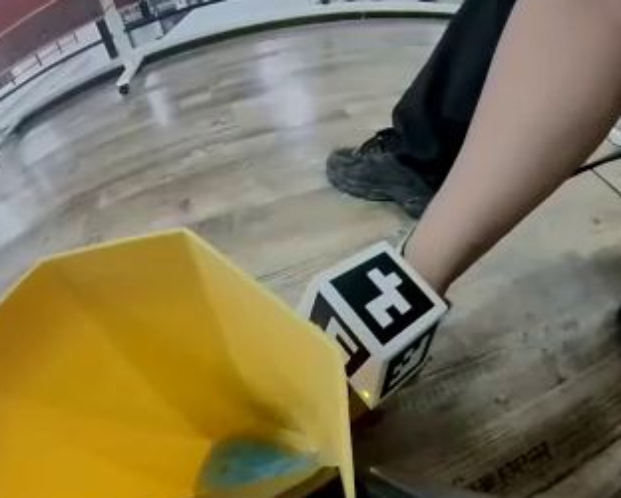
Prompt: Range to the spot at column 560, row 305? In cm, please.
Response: Approximately 38 cm

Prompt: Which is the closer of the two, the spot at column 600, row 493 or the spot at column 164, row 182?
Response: The spot at column 600, row 493

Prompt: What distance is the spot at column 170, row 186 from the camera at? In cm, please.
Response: Approximately 70 cm

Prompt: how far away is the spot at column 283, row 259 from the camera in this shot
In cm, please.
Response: Approximately 50 cm

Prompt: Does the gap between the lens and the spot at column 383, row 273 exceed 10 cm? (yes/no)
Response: Yes

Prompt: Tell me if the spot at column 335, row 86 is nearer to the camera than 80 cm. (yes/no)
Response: No

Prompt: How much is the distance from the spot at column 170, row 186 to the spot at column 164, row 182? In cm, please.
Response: Approximately 3 cm

